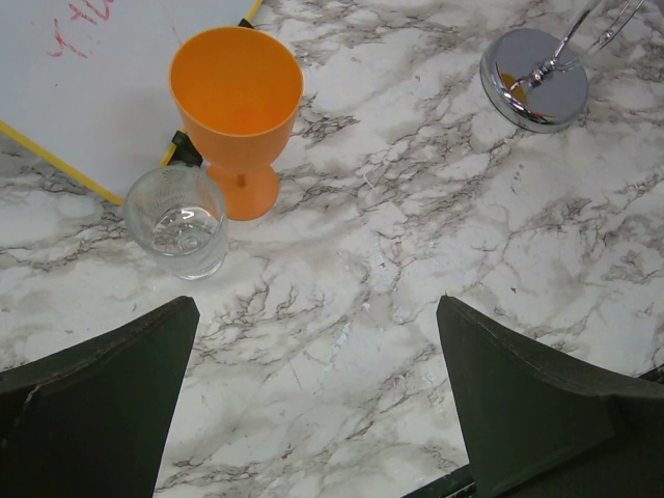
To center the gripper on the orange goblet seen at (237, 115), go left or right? Left
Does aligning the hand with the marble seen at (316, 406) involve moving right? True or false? False
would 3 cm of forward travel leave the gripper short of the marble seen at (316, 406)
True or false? True
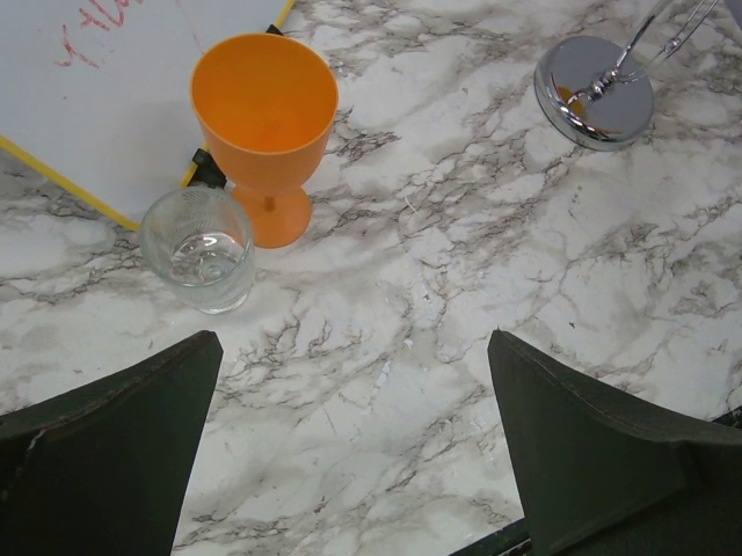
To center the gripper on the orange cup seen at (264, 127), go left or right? Left
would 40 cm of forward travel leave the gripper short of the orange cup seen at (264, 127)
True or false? False
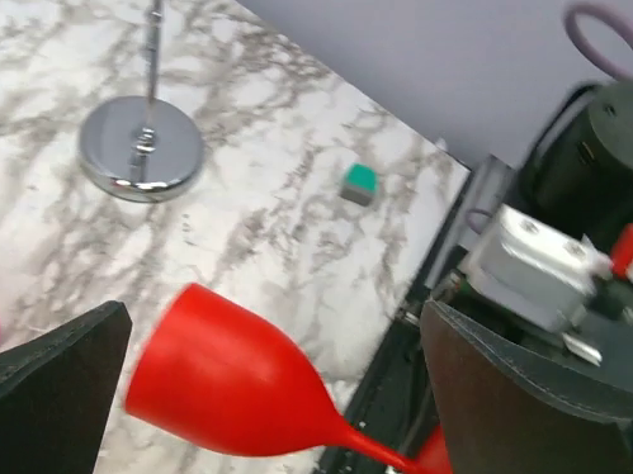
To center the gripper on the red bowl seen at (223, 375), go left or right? Left
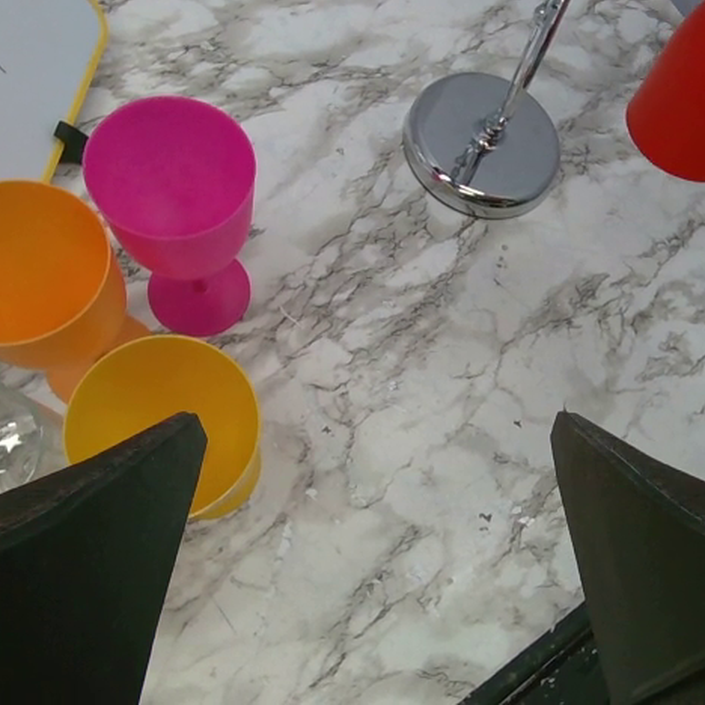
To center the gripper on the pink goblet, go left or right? Left
